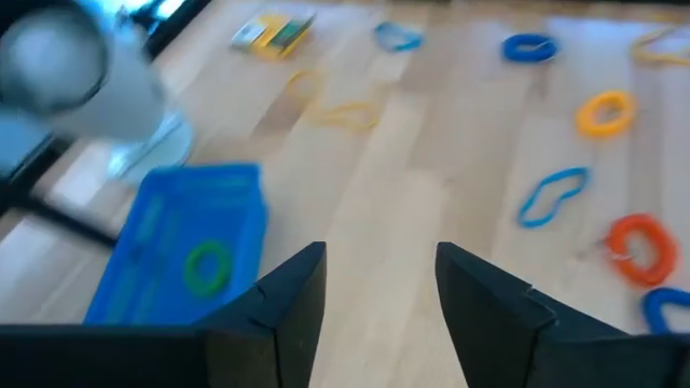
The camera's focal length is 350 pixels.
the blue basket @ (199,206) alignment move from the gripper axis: left by 16.1 centimetres, down by 7.3 centimetres
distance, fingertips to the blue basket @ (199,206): 29.0 centimetres
